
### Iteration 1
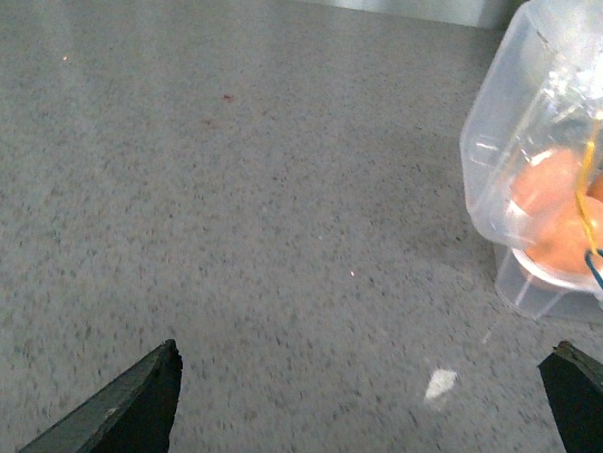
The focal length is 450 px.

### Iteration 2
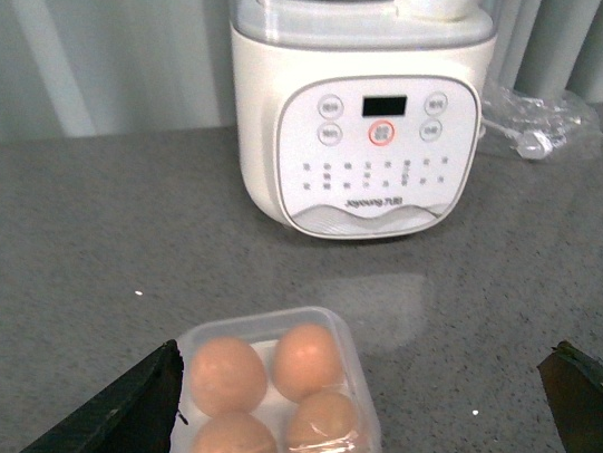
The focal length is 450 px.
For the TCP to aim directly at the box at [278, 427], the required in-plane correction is 3.0 cm left and 10.8 cm down.
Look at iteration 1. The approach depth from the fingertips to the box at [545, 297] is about 11.0 cm.
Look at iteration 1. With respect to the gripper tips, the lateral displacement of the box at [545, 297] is 10.6 cm right.
